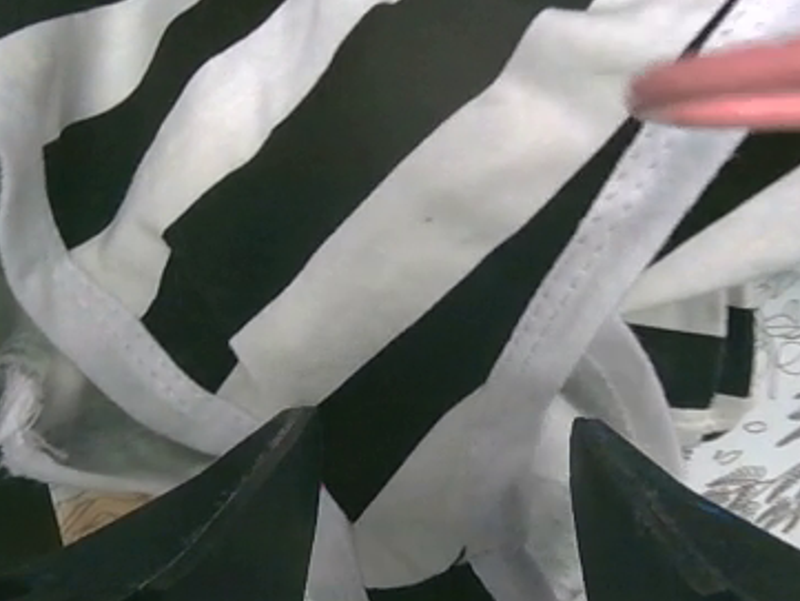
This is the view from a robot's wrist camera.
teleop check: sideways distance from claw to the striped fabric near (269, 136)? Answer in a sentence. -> Relative to the jaws, the side-to-side position of the striped fabric near (269, 136) is 27 mm left.
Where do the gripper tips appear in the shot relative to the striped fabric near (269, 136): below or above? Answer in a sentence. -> In the shot, the gripper tips are below the striped fabric near (269, 136).
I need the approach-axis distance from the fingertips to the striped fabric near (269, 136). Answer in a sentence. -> The gripper's remaining advance to be level with the striped fabric near (269, 136) is 26 mm.
